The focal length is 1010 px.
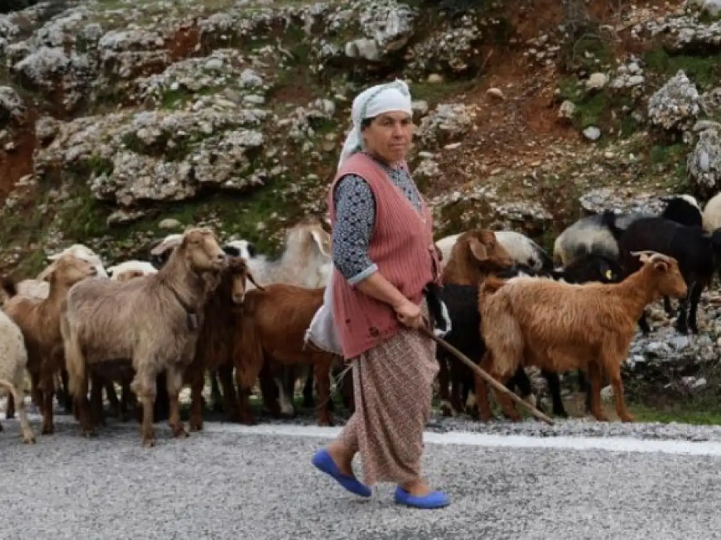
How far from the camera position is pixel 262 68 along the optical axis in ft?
57.3

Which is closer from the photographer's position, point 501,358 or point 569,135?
point 501,358

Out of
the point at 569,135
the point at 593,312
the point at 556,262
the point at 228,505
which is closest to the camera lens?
the point at 228,505

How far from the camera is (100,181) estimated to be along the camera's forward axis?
16.0 m

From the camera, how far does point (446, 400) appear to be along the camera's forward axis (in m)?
8.74

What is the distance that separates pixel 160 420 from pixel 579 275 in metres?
4.28

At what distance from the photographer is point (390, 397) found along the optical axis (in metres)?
5.00

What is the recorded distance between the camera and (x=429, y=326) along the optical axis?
17.4 ft

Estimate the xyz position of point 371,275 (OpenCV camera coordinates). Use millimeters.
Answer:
(55, 29, 4815)

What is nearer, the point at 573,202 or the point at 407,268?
the point at 407,268

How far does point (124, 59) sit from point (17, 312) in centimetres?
1003

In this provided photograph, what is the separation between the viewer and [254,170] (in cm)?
1551

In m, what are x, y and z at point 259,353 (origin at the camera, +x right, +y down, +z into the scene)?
(-0.84, 0.70, 8.49)

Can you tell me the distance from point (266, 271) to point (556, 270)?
3117 mm

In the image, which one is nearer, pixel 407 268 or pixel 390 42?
pixel 407 268

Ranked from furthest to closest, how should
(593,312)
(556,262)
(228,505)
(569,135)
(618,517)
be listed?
(569,135) > (556,262) > (593,312) > (228,505) > (618,517)

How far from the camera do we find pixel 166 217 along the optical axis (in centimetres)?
1549

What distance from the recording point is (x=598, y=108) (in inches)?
576

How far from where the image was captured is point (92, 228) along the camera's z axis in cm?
1615

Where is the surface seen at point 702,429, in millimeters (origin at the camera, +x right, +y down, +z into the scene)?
(2215, 1035, 6430)

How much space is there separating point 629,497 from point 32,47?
56.9ft

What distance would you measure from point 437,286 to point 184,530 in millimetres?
1843

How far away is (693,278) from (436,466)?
5370 mm
